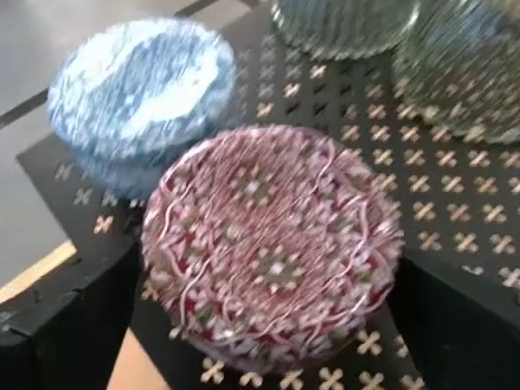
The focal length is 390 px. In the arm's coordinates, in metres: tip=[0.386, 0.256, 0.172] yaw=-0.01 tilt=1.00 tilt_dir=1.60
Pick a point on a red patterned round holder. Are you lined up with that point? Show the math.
Red patterned round holder: at (273, 240)
Where the gripper would land, going straight down: (262, 268)
Error right in the picture ≈ 0.002 m
Error up in the picture ≈ -0.005 m (measured parallel to the ground, though from here the point appears above the landing spot)
Picture right, in the arm's axes = (cos(yaw), sin(yaw)) = (cos(-0.01), sin(-0.01)) = (1.000, -0.010)
Picture up, in the arm's axes = (-sin(yaw), cos(yaw)) = (0.010, 1.000)
Move = error right · picture right + error up · picture up = 0.002 · (1.000, -0.010) + (-0.005) · (0.010, 1.000) = (0.002, -0.005) m
Goal = tip + move = (0.386, 0.256) + (0.002, -0.005) = (0.388, 0.251) m
Distance to move = √(0.002² + (-0.005)²) = 0.005 m
Lined up (within 0.02 m)? 0.005 < 0.02, so yes
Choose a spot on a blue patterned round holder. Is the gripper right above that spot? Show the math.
Blue patterned round holder: at (141, 90)
Where the gripper would land, going straight down: (262, 268)
Error right in the picture ≈ -0.032 m
Error up in the picture ≈ 0.041 m
Picture right, in the arm's axes = (cos(yaw), sin(yaw)) = (cos(-0.01), sin(-0.01)) = (1.000, -0.010)
Picture up, in the arm's axes = (-sin(yaw), cos(yaw)) = (0.010, 1.000)
Move = error right · picture right + error up · picture up = -0.032 · (1.000, -0.010) + 0.041 · (0.010, 1.000) = (-0.032, 0.041) m
Goal = tip + move = (0.386, 0.256) + (-0.032, 0.041) = (0.354, 0.297) m
Distance to move = √((-0.032)² + 0.041²) = 0.052 m
Lined up (within 0.02 m)? 0.052 ≥ 0.02, so no
